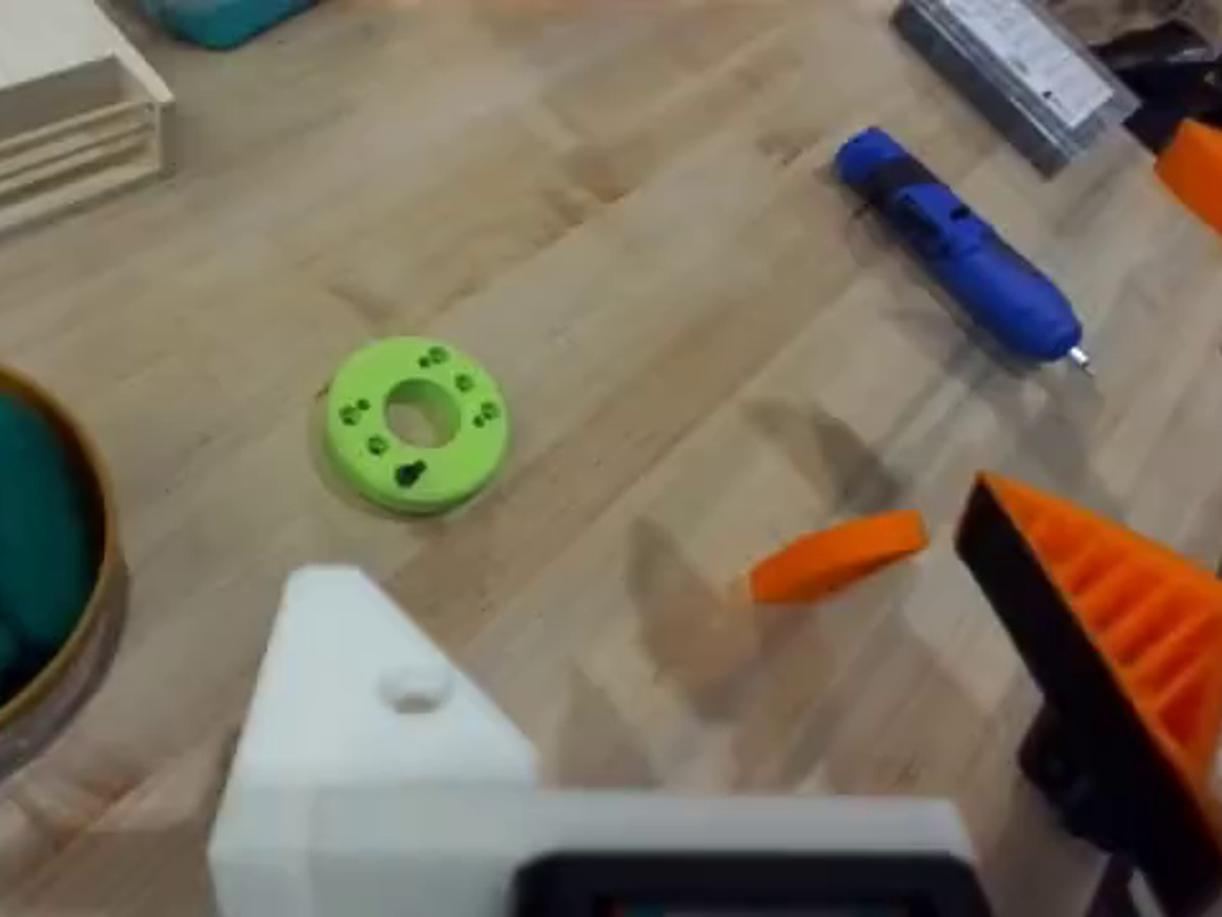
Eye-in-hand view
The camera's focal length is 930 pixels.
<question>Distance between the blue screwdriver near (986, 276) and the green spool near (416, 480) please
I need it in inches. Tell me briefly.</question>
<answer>distance from the blue screwdriver near (986, 276) to the green spool near (416, 480) is roughly 16.4 inches</answer>
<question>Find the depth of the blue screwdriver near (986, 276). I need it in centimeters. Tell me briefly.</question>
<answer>The depth of the blue screwdriver near (986, 276) is 60.8 centimeters.</answer>
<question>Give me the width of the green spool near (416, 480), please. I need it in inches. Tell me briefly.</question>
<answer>Measured across, the green spool near (416, 480) comes to 3.4 inches.</answer>
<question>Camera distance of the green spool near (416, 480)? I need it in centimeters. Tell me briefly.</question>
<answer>In camera coordinates, the green spool near (416, 480) has a depth of 42.4 centimeters.</answer>
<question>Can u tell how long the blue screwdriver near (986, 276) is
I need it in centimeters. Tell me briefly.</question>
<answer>Physically, the blue screwdriver near (986, 276) is about 23.7 centimeters in length.</answer>
